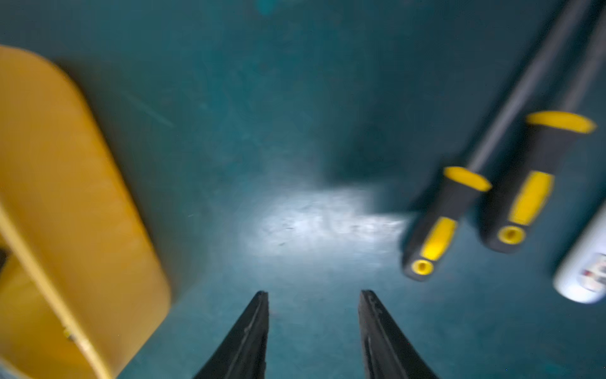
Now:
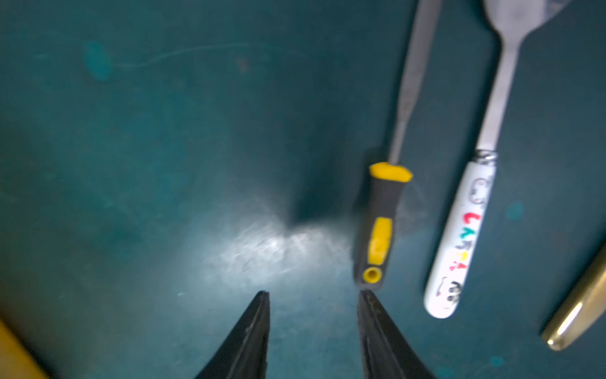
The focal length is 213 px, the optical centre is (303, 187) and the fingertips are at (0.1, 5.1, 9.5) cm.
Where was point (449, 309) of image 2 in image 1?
[595, 292]
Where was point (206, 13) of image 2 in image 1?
out of view
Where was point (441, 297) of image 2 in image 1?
[589, 277]
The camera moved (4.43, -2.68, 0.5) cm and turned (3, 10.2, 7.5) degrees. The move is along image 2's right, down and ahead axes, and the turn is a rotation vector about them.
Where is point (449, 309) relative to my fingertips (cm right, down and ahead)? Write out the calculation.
In image 1: (595, 292)
Lens distortion: small
Without the rotation = (595, 292) rotated by (-3, -10.2, -7.5) degrees = (520, 254)
Parallax in x = 520 − 449 = 71 px
Pixels from centre = 520 − 303 = 217 px
Depth = (focal length × move right − pixels from centre × move ahead) / parallax = (213 × 4.43 − 217 × 0.5) / 71 = (943.59 − 108.5) / 71 = 835.09 / 71 = 11.8 cm
Right of the camera ≈ 8.1 cm
Down from the camera ≈ 6.3 cm
From the fingertips = (right, down, depth) − fingertips = (8.1, 6.3, 11.8) − (0.1, 5.1, 9.5) = (8.0, 1.2, 2.3) cm
Between the fingers? no
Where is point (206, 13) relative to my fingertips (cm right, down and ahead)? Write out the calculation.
In image 1: out of view, so can't triangulate
Depth by eye ≈ 9.2 cm
Right of the camera ≈ -4.2 cm
Down from the camera ≈ -7.1 cm
From the fingertips = (right, down, depth) − fingertips = (-4.2, -7.1, 9.2) − (0.1, 5.1, 9.5) = (-4.3, -12.2, -0.3) cm
Between the fingers? no
